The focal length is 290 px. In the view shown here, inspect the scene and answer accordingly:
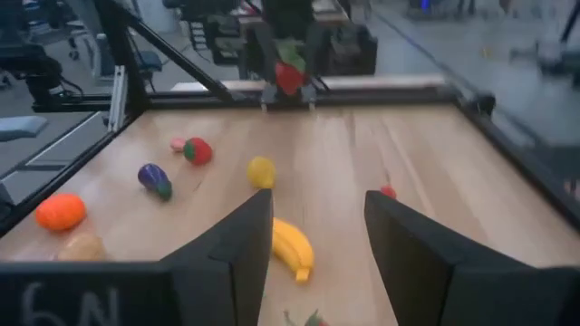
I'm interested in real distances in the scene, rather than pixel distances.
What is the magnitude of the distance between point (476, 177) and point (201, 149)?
42.9 cm

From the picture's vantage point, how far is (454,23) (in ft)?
14.787

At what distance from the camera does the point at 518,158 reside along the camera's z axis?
1.446 ft

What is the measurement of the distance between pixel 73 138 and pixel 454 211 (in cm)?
280.3

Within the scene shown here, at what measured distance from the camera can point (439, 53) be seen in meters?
3.742

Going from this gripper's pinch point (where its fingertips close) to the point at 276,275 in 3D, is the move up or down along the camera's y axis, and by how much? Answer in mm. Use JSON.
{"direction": "down", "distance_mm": 105}

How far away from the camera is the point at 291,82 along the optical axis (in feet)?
0.940

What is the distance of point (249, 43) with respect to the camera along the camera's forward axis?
0.333m

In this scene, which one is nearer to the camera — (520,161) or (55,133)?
(520,161)

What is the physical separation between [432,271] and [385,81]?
0.756 meters

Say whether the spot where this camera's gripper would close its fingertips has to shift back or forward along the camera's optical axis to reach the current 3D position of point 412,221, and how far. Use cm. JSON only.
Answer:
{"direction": "back", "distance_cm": 2.9}

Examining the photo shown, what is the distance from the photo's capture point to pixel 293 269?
30.9cm

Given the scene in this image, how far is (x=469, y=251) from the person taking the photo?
2.51 inches

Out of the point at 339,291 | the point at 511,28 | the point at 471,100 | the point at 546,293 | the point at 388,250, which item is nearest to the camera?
the point at 546,293

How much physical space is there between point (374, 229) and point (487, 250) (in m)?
0.035

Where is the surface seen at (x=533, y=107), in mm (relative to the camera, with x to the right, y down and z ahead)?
(2080, -457, 2469)

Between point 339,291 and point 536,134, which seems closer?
point 339,291

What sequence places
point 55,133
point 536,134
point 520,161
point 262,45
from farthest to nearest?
1. point 55,133
2. point 536,134
3. point 520,161
4. point 262,45

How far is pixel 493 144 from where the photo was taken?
502 millimetres

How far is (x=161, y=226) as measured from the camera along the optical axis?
383mm

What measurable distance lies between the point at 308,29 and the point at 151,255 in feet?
1.063

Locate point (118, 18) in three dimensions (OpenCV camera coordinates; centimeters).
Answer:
(-34.9, -29.2, 59.6)

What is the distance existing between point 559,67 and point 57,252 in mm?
4196

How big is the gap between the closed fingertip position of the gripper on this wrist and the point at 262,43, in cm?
26.3

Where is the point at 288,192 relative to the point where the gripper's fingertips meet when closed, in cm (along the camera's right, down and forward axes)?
(-1.0, 2.7, 32.1)

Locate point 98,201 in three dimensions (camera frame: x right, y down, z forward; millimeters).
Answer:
(-281, 60, 431)
